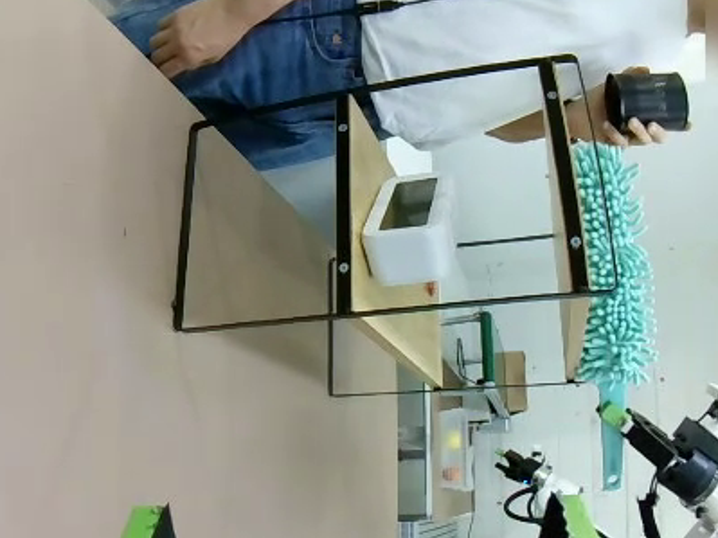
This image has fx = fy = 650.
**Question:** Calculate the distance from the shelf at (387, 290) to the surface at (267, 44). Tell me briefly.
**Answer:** 40.9 cm or so.

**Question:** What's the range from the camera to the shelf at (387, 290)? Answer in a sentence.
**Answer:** The depth is 58.0 cm.

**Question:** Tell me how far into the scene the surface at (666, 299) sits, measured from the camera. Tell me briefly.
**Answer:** Depth: 347.6 cm.

